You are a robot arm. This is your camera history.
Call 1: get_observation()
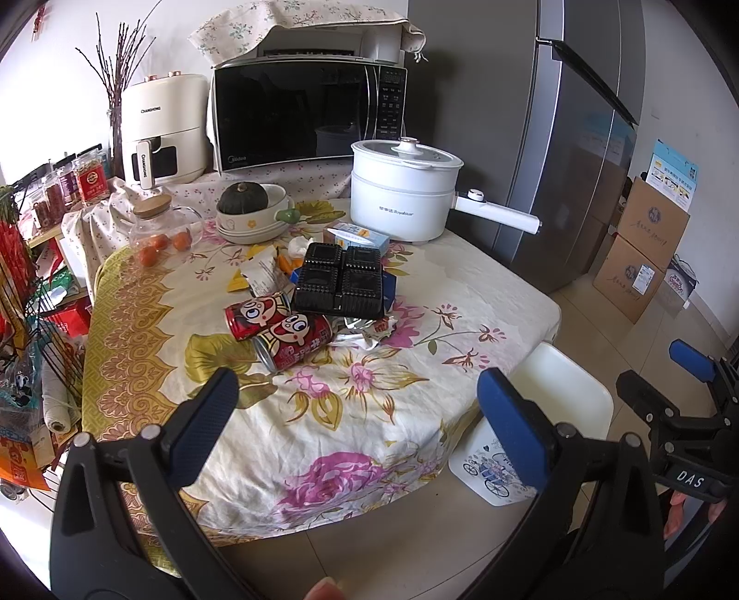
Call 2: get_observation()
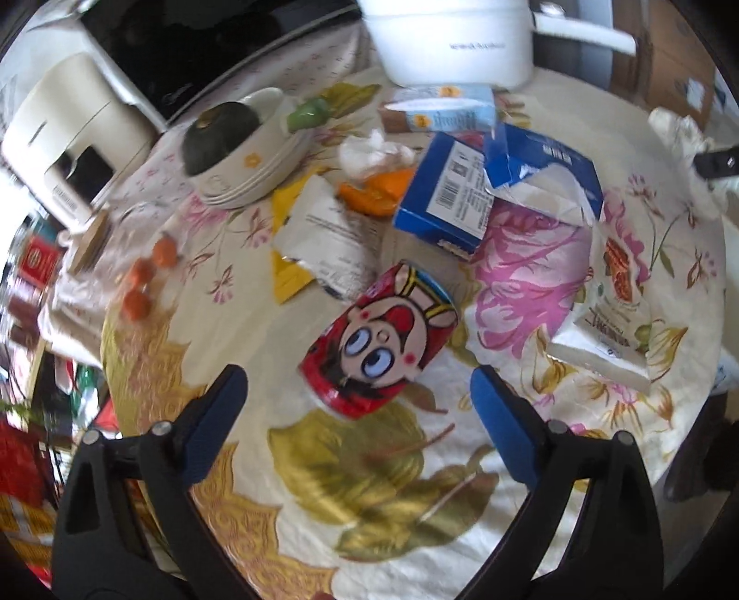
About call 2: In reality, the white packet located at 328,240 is 5 centimeters wide.
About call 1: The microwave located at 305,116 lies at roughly 53 centimeters from the camera.
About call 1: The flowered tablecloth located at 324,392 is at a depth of 31 centimeters.
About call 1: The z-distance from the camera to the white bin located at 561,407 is 42 centimeters.
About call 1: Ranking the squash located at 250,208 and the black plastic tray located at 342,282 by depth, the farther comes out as the squash.
